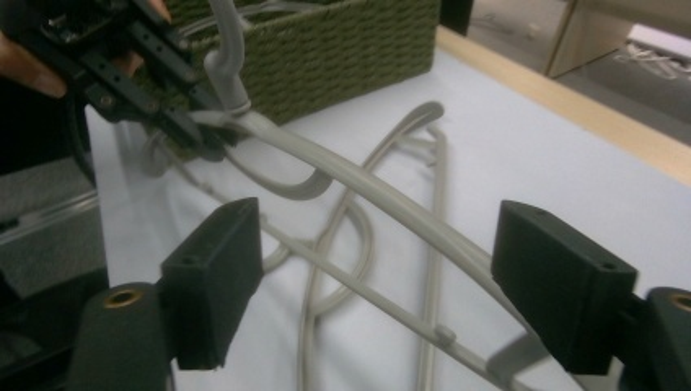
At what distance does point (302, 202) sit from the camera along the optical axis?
1.127 feet

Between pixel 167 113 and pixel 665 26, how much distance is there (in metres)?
1.747

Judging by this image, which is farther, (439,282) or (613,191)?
(613,191)

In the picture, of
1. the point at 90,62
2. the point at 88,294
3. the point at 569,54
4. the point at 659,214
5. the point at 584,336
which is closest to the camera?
the point at 584,336

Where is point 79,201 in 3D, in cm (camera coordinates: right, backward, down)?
(-98.0, -129.7, 1.6)

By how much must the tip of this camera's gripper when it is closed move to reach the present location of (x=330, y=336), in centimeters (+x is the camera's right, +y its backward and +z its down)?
(-1.9, -14.2, 9.2)

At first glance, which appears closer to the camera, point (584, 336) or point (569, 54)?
point (584, 336)

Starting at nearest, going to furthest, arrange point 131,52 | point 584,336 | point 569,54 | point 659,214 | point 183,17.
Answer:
point 584,336
point 131,52
point 659,214
point 183,17
point 569,54

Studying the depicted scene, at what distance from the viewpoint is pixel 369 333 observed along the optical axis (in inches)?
10.04

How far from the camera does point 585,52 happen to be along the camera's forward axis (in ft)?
5.661

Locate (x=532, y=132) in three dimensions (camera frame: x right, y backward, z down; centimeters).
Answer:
(21.3, -39.8, -7.3)

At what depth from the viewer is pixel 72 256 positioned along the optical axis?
3.714 ft

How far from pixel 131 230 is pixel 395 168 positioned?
26.4cm

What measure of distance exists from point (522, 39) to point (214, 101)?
7.316ft

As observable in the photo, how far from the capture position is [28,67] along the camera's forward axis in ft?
0.616

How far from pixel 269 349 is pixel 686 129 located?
6.100ft

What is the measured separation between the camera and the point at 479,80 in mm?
479

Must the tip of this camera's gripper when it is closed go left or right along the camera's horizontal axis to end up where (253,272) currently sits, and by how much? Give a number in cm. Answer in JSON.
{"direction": "left", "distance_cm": 3.3}

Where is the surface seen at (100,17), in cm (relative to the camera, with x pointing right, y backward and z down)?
(-14.4, -20.7, -10.6)

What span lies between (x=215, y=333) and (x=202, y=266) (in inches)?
0.60

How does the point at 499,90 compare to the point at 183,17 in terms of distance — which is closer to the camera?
the point at 499,90

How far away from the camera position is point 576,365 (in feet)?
0.237

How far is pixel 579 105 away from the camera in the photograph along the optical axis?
0.461 metres

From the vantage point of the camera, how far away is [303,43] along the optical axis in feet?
1.243

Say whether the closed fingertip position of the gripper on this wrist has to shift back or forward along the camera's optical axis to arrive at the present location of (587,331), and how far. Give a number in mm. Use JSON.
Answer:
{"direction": "back", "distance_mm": 43}

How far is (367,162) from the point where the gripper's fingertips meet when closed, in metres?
0.262

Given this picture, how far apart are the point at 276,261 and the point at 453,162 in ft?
0.686
